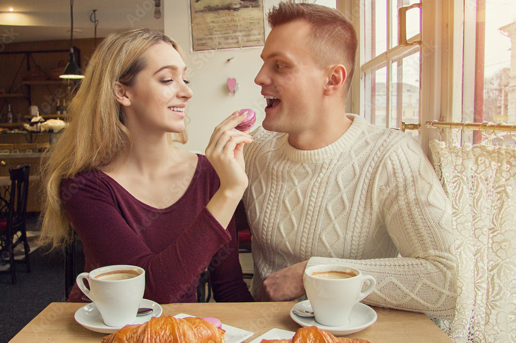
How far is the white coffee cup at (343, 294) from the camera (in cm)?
84.4
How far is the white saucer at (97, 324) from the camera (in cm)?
93.3
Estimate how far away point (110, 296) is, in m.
0.875
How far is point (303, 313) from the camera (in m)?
0.917
